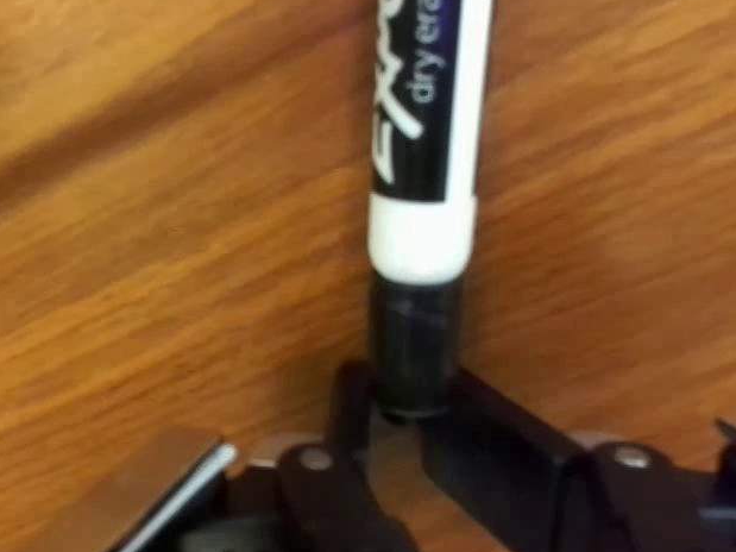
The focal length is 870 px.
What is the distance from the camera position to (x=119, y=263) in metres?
0.167

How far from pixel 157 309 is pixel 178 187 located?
0.084ft

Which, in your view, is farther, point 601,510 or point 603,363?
point 603,363

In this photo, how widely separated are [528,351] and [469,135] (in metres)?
0.055

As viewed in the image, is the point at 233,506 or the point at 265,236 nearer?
the point at 233,506

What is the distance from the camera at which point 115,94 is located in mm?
156

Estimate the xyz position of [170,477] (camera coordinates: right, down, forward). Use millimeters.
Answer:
(-26, 27, 113)

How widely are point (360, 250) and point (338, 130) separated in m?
0.023

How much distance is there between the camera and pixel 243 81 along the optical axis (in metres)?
0.156

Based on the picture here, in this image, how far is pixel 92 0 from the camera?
151 mm

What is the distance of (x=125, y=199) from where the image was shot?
163mm

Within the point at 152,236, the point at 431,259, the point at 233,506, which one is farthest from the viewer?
the point at 152,236

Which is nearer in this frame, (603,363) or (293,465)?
(293,465)

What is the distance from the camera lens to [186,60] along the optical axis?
0.155m

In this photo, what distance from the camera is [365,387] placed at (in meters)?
0.159

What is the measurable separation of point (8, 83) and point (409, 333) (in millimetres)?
86

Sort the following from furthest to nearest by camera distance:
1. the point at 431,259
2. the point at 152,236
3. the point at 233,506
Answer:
the point at 152,236
the point at 431,259
the point at 233,506

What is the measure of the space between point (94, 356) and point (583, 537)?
10.5cm

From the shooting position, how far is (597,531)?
0.355 ft

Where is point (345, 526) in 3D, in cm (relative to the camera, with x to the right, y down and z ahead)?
(-0.3, 3.1, 10.8)

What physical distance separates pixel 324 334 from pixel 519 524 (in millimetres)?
56

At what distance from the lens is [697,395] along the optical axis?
17.9cm

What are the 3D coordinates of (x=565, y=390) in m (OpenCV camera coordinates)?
(0.039, 0.023, 0.179)
